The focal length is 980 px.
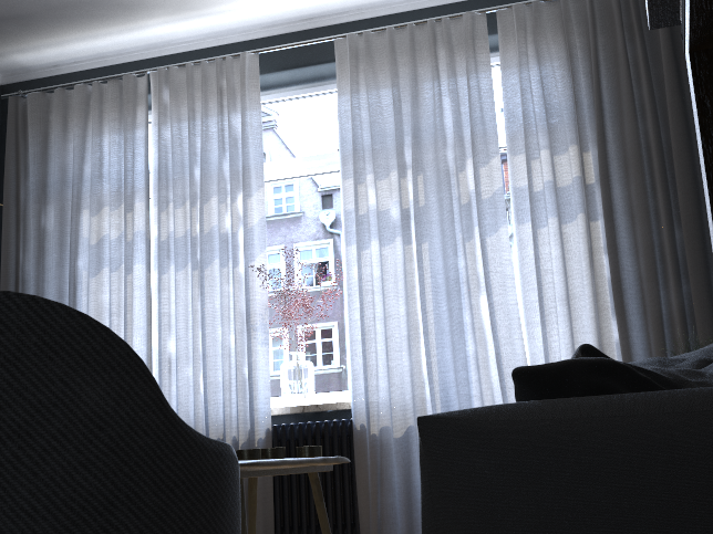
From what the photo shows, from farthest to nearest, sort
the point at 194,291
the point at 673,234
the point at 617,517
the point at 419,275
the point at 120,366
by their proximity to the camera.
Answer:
the point at 194,291 > the point at 419,275 > the point at 673,234 > the point at 120,366 > the point at 617,517

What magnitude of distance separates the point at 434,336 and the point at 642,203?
1.19 m

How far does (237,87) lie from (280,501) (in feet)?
7.34

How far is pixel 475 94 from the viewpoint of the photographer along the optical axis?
195 inches

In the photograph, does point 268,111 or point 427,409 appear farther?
point 268,111

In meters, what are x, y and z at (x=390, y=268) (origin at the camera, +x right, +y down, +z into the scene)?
(0.17, 0.01, 4.94)

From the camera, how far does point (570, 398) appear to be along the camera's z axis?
1505 mm

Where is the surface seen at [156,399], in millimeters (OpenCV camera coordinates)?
(-316, 210, 1585)

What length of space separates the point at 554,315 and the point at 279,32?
2.31m

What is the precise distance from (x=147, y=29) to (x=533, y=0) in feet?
7.16

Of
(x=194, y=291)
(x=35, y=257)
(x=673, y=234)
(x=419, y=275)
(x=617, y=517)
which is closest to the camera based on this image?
(x=617, y=517)

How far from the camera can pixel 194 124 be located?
5.46 metres

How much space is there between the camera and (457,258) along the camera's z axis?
4.85m

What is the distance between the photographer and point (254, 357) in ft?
16.7

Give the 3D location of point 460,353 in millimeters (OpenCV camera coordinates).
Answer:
(500, 416, 4726)

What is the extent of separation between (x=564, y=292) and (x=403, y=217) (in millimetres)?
891

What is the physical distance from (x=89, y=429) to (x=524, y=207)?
11.6ft

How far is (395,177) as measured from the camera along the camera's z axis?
506 centimetres

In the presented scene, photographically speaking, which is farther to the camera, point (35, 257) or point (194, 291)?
point (35, 257)

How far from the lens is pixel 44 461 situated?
1.49 metres

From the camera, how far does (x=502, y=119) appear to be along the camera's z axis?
5333 millimetres

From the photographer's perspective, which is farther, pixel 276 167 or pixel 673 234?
pixel 276 167

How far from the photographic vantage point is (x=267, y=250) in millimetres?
5640
